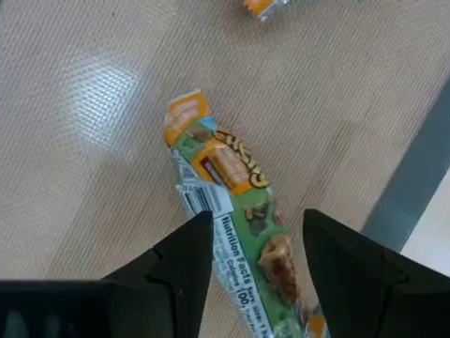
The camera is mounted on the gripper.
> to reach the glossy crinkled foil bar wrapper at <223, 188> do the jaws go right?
no
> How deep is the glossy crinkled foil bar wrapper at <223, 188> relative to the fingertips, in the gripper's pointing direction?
roughly 1.9 centimeters
